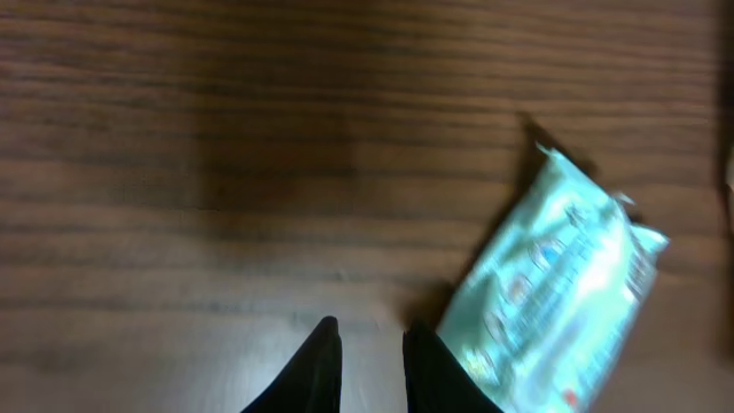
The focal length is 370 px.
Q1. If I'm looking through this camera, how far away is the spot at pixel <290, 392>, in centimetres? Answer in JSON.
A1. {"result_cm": 6.2}

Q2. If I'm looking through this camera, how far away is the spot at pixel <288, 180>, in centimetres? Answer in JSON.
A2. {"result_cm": 13.5}

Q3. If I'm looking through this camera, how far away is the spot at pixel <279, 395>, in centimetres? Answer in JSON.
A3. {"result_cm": 6.1}

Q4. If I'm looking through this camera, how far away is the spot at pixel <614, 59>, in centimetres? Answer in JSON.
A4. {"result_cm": 16.3}

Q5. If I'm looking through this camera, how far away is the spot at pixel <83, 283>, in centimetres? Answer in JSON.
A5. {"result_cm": 12.2}

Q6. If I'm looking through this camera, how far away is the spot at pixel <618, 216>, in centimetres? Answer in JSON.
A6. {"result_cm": 13.9}

